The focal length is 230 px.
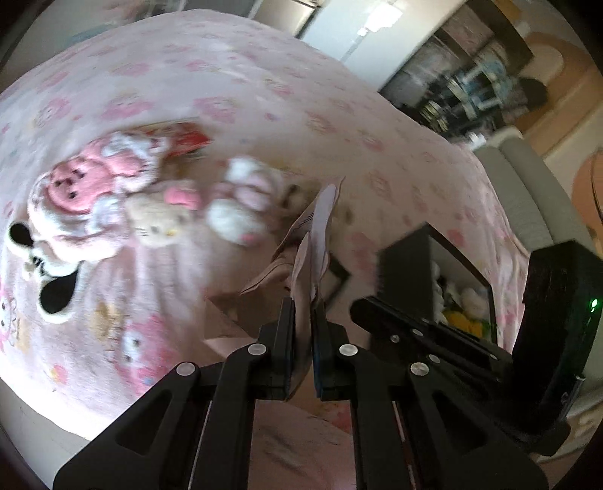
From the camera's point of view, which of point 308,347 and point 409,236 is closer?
point 308,347

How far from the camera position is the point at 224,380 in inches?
2.42

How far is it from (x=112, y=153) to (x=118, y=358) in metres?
0.21

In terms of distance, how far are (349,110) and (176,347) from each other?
695 millimetres

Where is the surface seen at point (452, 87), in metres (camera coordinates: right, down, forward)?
(1.290, -1.338, 1.271)

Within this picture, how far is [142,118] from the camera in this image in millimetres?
249

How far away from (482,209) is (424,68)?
1.42 metres

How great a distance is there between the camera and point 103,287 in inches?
6.49

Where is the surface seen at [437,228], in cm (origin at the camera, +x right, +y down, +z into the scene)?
(37.8, -5.0, 55.2)

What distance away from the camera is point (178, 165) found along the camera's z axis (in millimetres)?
253

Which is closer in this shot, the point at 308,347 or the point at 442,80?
the point at 308,347

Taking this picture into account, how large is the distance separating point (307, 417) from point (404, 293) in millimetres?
209

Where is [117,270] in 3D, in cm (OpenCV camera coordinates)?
(-18.4, 2.4, 18.1)

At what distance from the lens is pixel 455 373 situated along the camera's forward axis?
0.249 feet

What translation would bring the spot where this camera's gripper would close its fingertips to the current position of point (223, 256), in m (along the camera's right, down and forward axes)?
(-0.084, -0.024, 0.118)

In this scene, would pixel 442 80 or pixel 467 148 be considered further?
pixel 442 80

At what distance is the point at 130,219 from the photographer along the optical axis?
0.557ft

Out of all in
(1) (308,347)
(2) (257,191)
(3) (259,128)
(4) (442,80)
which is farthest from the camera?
(4) (442,80)

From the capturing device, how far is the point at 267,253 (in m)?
0.28

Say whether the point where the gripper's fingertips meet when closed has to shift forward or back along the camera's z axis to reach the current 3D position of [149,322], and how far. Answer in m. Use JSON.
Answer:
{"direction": "forward", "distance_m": 0.049}

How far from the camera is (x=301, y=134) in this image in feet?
1.38

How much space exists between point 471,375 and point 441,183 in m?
0.81

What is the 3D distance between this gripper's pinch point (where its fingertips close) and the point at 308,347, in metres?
0.03

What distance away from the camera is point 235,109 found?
0.36 meters

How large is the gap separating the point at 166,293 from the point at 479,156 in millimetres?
1569

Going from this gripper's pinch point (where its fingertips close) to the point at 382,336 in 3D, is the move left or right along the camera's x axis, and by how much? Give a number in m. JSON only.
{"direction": "right", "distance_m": 0.050}

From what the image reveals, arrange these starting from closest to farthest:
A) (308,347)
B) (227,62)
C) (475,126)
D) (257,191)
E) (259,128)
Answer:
1. (308,347)
2. (257,191)
3. (259,128)
4. (227,62)
5. (475,126)
